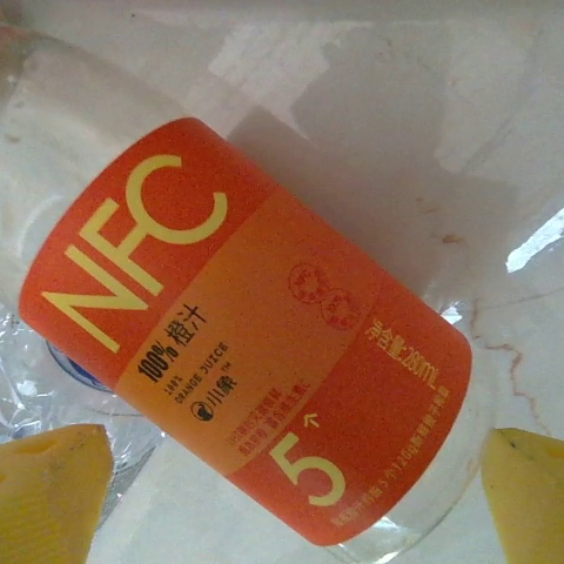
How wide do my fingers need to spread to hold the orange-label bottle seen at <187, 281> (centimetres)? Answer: About 4.9 centimetres.
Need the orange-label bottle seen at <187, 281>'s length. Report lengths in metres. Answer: I'd say 0.075 metres.
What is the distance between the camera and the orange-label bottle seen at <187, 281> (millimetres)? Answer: It's about 76 millimetres away.
